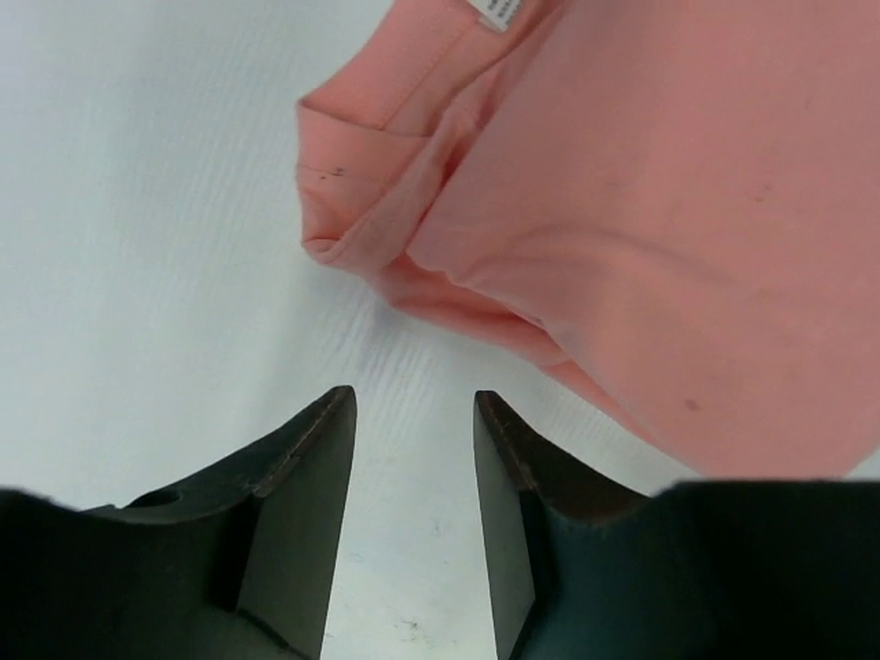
Tell me whether the jaws would still fall short of the pink cloth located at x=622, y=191 once pushed 10 cm along their axis. Return a boolean. false
For alignment with the pink cloth, what lateral step should the arm take? Answer in centimetres. Digits only. Positive means right. +6.8
